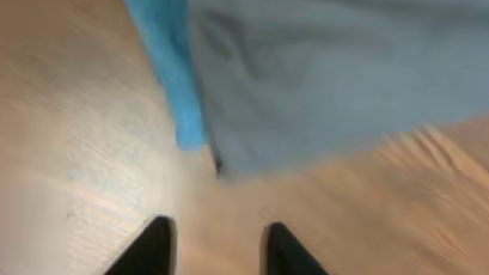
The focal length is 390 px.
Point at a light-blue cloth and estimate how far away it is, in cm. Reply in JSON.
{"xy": [156, 14], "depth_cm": 21.9}
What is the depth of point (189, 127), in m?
0.25
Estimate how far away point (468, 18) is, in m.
0.22
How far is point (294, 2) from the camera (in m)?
0.22
